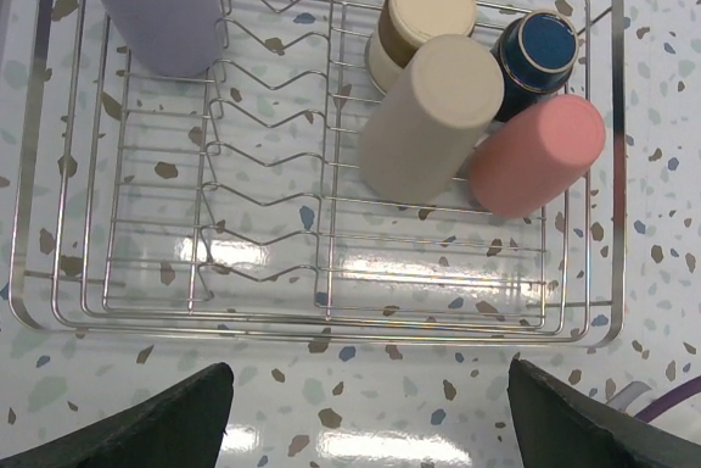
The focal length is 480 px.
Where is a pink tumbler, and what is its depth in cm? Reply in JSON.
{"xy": [548, 145], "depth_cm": 32.0}
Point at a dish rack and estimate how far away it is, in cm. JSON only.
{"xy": [198, 206], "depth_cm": 39.6}
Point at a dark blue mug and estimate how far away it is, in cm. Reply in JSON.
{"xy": [537, 49], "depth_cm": 35.2}
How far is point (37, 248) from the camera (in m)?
0.375
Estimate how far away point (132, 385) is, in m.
0.381
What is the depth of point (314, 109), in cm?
42.6
